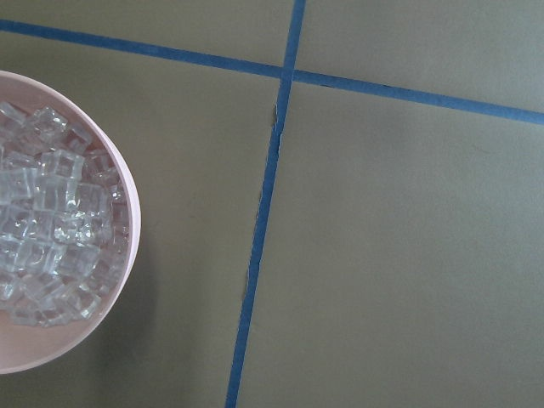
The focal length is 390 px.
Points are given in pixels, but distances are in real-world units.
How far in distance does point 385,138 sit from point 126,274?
24.1cm

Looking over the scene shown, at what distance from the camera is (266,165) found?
35.0cm

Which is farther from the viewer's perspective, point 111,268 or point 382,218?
point 382,218

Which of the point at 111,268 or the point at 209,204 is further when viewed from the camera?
the point at 209,204

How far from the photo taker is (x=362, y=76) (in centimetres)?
34.8

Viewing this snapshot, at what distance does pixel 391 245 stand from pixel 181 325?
0.203m

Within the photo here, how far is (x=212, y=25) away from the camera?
1.131 ft

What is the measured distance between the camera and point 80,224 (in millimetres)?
293

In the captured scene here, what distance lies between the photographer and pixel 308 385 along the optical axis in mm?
359

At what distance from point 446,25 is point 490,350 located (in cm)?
29.6

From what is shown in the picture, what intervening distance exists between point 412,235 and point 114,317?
0.279m

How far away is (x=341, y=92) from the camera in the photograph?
1.143 feet

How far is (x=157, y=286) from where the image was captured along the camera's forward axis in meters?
0.354

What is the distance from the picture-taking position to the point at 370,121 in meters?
0.350

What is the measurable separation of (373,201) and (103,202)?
0.740ft

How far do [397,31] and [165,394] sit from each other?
0.386 metres

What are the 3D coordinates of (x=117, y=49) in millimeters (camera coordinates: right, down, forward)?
(-136, -134, 345)

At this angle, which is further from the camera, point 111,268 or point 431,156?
point 431,156

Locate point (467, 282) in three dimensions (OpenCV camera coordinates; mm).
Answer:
(177, 73, 357)

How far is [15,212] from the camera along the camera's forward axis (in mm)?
288

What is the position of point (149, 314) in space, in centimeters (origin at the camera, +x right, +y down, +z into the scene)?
(-11.2, 10.1, 35.5)
